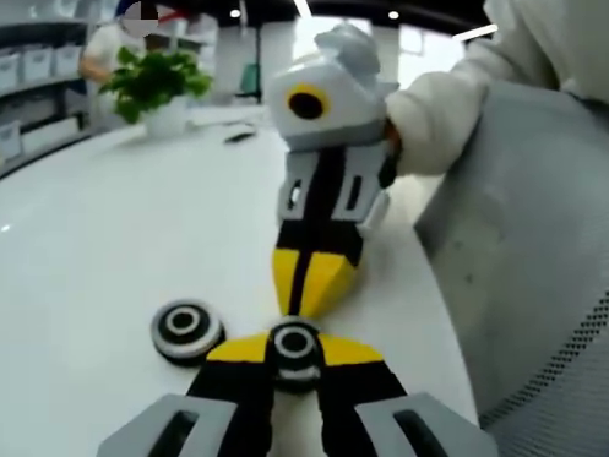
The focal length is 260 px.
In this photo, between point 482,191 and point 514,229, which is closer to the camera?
point 514,229

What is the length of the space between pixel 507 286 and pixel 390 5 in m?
5.019

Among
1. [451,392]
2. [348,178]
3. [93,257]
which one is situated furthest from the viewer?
[93,257]

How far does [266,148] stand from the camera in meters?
0.539

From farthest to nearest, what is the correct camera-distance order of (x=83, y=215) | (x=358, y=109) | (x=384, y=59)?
(x=384, y=59) → (x=83, y=215) → (x=358, y=109)

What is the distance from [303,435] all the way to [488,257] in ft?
0.623

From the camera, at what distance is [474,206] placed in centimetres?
21.2

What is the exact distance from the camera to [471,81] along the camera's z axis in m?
0.207

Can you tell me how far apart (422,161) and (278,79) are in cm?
15.7

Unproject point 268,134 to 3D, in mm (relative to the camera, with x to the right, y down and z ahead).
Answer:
(-98, -263, 689)

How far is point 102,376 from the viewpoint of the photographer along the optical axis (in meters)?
0.098

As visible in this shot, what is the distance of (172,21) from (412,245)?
3.805 meters

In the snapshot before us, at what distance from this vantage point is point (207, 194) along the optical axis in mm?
321

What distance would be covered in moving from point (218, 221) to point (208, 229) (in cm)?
1.9

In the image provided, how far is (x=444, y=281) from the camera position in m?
0.223

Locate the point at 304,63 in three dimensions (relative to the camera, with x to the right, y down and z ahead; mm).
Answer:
(1, -102, 139)

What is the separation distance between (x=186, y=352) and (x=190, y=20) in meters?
4.592

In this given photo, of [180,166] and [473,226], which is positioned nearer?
[473,226]

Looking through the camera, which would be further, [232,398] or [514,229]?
[514,229]

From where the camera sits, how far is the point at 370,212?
0.152 metres

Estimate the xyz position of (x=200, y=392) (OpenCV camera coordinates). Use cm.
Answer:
(-3.2, 5.3, 6.7)

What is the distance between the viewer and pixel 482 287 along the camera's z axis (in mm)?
175

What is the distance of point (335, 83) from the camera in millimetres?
136
